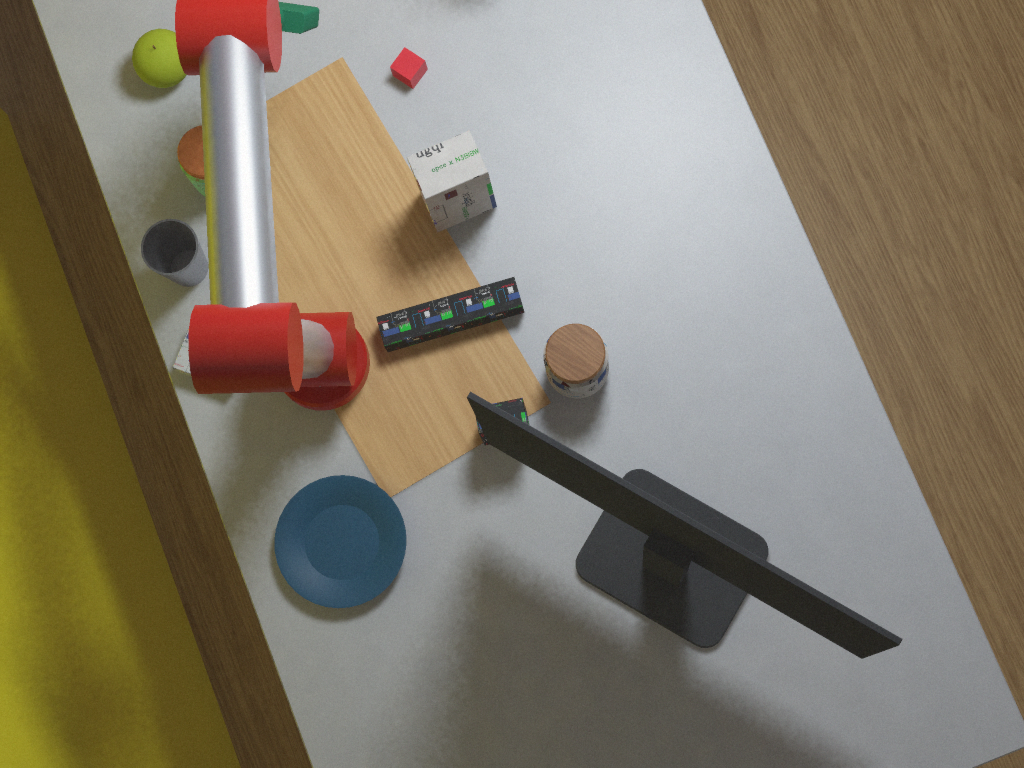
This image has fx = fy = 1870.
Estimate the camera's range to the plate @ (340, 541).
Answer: 2.52 m
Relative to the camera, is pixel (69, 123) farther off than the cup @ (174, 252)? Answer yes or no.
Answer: Yes
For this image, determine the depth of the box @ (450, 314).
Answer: 2.53 m
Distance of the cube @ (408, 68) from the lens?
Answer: 2.61 m
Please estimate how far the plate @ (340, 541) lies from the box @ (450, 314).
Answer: 0.34 m
